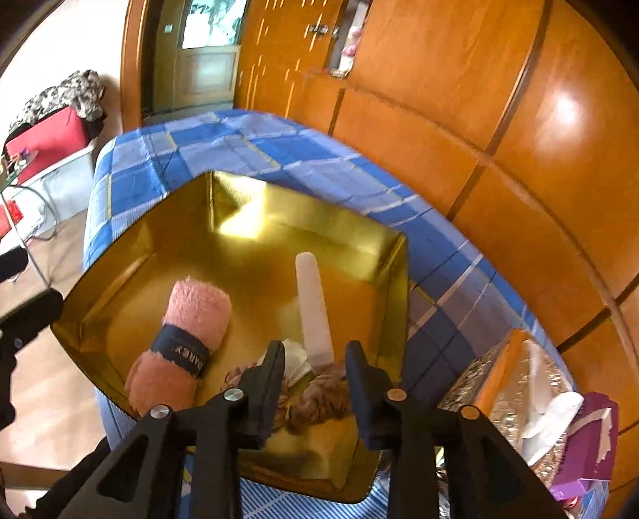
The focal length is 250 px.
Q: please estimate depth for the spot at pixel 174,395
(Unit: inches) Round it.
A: around 5 inches
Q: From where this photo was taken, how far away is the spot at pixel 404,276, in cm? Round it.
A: around 24 centimeters
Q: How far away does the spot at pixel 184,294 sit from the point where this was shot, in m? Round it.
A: around 0.18 meters
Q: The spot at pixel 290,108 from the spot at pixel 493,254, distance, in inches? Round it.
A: around 49 inches
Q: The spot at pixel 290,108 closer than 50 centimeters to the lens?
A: no
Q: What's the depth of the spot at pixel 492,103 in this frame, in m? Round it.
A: around 0.30 meters
